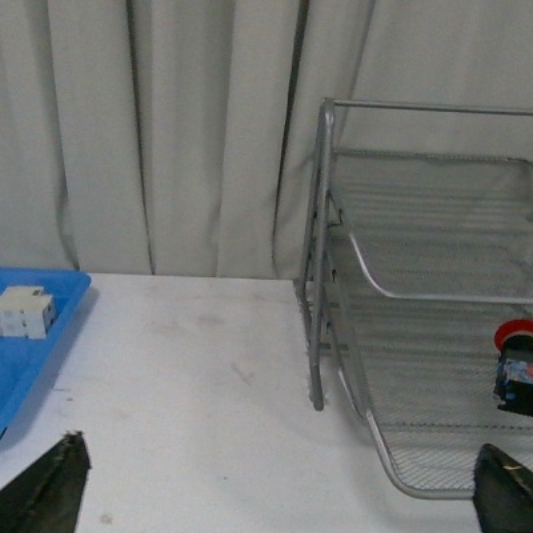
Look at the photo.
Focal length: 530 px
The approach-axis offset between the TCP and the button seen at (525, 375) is 23.1cm.
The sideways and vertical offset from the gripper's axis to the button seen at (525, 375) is 20.7cm to the right and 14.8cm down.
